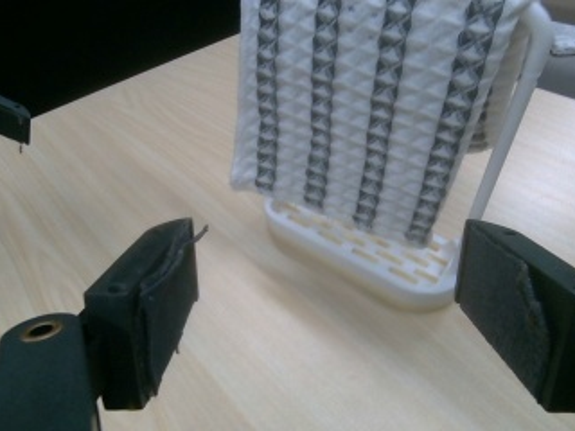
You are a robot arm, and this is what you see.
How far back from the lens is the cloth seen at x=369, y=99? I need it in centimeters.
20.4 cm
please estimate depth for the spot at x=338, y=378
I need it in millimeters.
244 mm
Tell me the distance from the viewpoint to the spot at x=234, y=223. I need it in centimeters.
34.2 cm
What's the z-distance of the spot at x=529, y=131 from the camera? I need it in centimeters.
40.5 cm
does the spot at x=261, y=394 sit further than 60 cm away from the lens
no
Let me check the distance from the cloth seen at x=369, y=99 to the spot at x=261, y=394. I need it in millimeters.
184 mm
